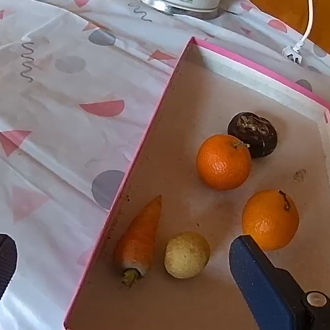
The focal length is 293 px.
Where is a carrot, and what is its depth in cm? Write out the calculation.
Position in the image: (140, 238)
Edges: (122, 236), (155, 243)
Size in pixels = √((155 − 122)² + (243 − 236)²) = 34 px
Physical size ≈ 1.9 cm
Depth = focal length × physical size / size in pixels = 293 × 1.9 / 34 = 16.4 cm
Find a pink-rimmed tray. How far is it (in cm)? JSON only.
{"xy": [327, 172], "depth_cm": 24.7}
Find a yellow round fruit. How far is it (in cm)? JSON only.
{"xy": [186, 254], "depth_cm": 14.7}
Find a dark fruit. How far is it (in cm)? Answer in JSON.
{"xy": [253, 128], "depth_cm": 22.6}
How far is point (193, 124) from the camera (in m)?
0.25
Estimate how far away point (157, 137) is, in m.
0.23
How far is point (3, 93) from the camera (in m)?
0.23
